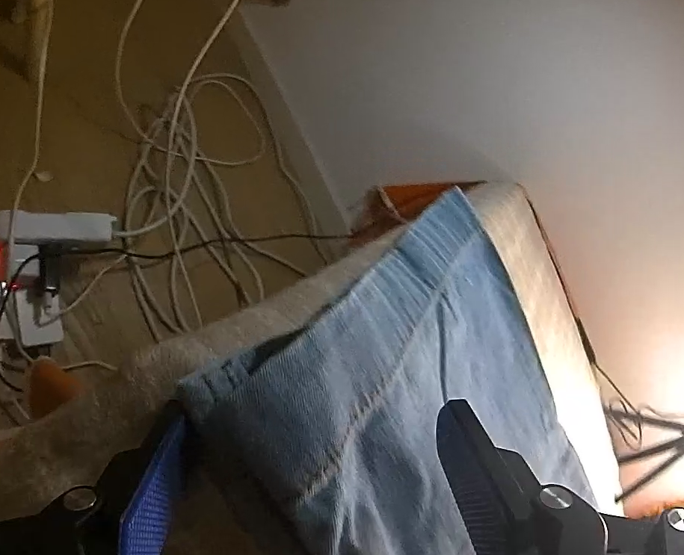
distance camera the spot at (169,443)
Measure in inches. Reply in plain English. The distance from the camera to the spot at (169,443) is 3.6 inches.
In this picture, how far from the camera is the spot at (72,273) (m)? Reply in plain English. The spot at (72,273) lies at roughly 0.421 meters from the camera.
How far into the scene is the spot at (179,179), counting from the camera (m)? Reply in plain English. The distance from the camera to the spot at (179,179) is 0.580 meters.
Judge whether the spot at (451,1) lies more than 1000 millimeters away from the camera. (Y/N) N
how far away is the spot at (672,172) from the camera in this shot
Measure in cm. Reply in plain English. The z-distance from the camera to the spot at (672,172) is 50.3 centimeters.
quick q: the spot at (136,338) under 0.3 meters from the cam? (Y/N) N
